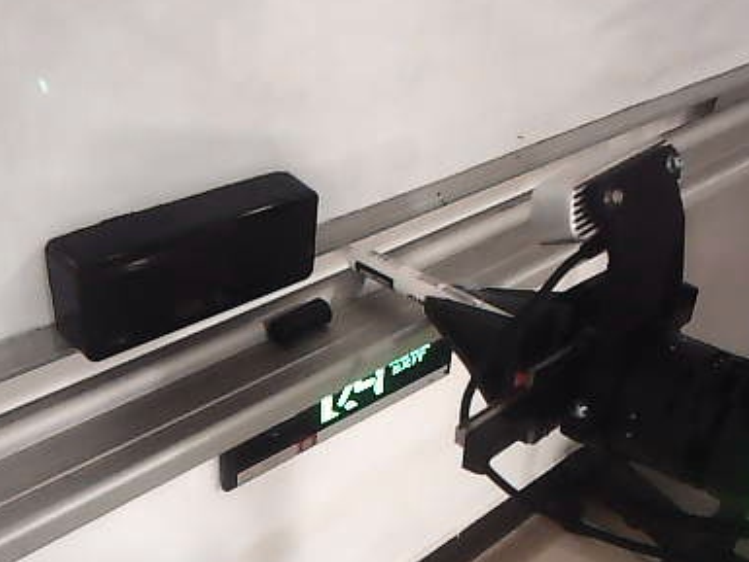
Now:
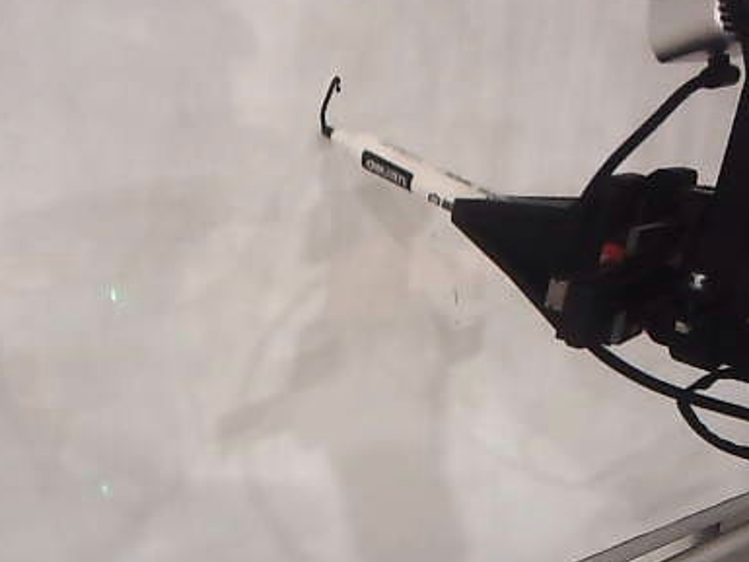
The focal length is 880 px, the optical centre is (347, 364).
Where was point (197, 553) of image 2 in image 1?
[124, 80]
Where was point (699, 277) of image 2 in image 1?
moved
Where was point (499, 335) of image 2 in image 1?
out of view
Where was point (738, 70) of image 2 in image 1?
moved
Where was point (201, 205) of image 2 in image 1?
out of view
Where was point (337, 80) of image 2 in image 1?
out of view
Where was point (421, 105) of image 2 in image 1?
out of view
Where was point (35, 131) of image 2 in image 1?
out of view
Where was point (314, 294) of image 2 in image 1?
out of view
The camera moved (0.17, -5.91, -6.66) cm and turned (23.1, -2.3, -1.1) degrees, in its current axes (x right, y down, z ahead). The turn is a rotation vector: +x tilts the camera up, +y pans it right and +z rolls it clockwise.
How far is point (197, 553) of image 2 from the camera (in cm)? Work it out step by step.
In image 1: (124, 80)
Lens distortion: small
Corrected for the turn = (124, 80) rotated by (-23.1, 2.3, 1.1) degrees = (173, 442)
Disparity in y = 442 - 553 = -111 px
Pixels from centre = 442 - 364 = 78 px
Depth = (focal length · move down - pixels from centre · move ahead) / disparity = (880 · (-5.91) - 78 · (-6.66)) / (-111) = (-5200.8 - (-519.48)) / (-111) = -4681.32 / (-111) = 42.2 cm
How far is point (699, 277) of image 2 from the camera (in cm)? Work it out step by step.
In image 1: it moved, so can't triangulate
Depth ≈ 28.6 cm
